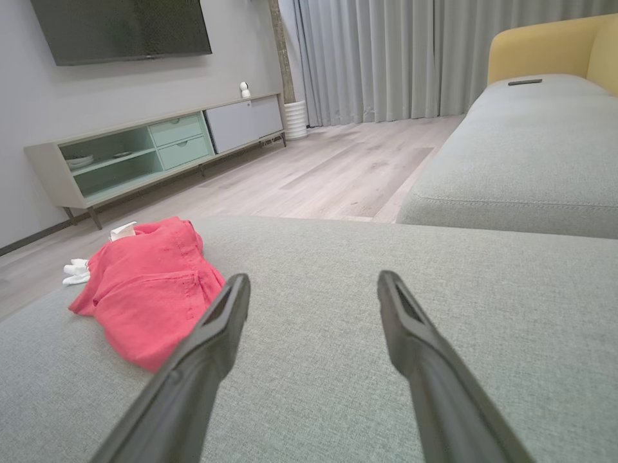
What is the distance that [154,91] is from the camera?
241.7 centimetres

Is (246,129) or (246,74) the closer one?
(246,129)

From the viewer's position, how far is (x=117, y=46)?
82.88 inches

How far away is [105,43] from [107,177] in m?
0.84

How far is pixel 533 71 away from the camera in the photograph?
2221 mm

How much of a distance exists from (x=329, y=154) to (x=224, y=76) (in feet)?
4.13

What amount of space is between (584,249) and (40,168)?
7.672 ft

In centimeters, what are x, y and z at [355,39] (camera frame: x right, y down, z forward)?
(49.7, -204.1, 352.0)

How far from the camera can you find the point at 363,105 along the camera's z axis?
3759 mm

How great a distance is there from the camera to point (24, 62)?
1751mm

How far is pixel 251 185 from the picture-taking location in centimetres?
213.6

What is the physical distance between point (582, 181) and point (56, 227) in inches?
96.39

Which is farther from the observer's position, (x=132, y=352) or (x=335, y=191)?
(x=335, y=191)

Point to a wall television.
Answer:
(121,29)

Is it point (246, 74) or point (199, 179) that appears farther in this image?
point (246, 74)

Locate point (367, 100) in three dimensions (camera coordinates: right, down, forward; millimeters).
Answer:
(666, -1477, 3714)

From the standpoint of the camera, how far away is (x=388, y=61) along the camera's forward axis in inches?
135.06

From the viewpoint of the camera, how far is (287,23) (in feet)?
11.80
